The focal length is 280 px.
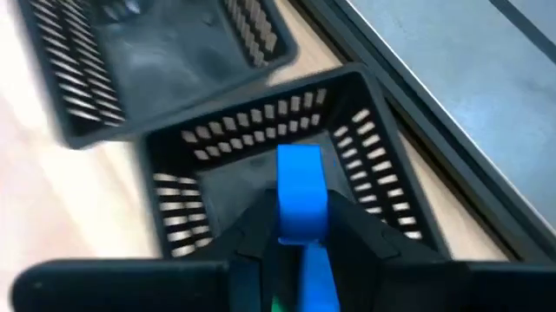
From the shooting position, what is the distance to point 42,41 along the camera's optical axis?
0.13 metres

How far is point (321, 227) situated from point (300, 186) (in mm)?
16

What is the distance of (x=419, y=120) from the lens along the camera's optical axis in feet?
0.54

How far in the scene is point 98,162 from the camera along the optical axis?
0.17 metres

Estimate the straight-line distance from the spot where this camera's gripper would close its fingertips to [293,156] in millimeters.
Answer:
19

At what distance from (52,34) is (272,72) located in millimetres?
112

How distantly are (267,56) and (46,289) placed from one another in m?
0.14

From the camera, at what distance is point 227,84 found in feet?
0.43

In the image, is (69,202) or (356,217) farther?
(69,202)

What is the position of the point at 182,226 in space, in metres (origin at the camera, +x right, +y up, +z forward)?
(-0.042, -0.032, 0.128)

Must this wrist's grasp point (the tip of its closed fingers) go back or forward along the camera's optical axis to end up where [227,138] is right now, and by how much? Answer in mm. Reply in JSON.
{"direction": "forward", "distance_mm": 40}

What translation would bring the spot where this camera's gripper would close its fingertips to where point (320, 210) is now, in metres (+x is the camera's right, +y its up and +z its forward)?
(0.004, 0.000, -0.014)

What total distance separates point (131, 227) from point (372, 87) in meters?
0.15

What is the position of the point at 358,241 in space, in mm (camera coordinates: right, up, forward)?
(20, -21, 70)

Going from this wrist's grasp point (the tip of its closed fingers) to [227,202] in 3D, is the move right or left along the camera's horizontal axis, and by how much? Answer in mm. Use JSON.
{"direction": "left", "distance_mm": 39}

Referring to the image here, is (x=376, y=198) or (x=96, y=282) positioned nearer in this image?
(x=96, y=282)

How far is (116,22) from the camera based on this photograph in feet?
0.61

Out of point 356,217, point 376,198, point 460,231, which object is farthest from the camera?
point 460,231

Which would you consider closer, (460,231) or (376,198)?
(376,198)

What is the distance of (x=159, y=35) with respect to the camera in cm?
18.7

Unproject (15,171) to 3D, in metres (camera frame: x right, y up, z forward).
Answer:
(-0.154, -0.009, 0.165)

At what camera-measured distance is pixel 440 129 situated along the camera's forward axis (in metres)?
0.16

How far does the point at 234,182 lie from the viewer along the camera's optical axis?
16.9cm

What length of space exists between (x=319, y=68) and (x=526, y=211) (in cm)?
14.6

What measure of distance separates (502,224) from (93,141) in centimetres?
21.0

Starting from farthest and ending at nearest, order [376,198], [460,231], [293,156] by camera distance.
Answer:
[460,231]
[376,198]
[293,156]

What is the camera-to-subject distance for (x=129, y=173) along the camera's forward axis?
16.8cm
